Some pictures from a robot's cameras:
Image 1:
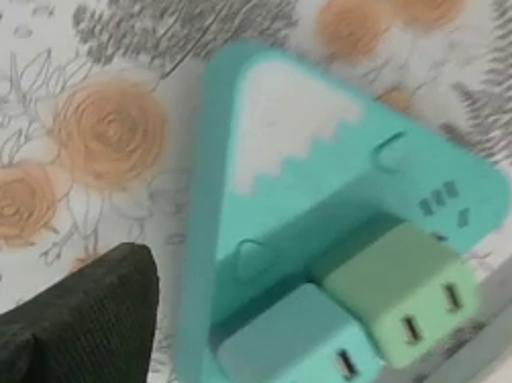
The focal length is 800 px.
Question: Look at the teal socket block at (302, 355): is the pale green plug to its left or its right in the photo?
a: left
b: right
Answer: b: right

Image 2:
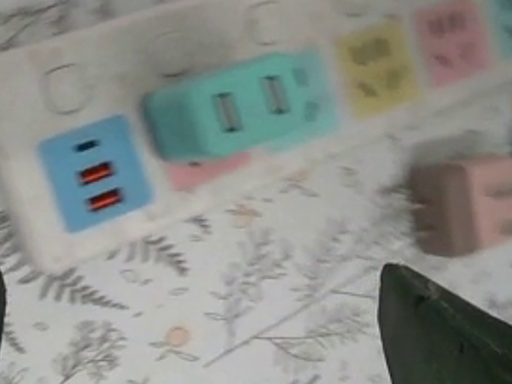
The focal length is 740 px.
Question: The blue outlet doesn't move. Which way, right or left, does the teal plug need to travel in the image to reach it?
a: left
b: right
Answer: a: left

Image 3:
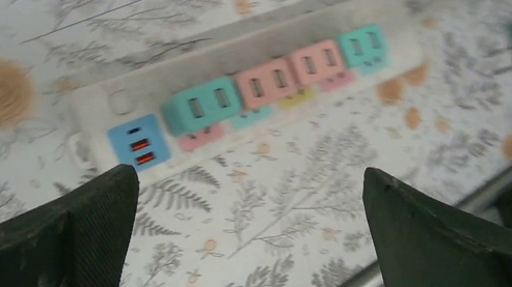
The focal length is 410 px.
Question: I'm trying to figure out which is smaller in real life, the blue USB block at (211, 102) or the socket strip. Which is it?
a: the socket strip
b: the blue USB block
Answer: b: the blue USB block

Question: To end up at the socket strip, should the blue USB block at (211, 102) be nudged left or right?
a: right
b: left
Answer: b: left

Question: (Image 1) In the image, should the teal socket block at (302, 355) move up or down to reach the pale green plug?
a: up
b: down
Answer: a: up

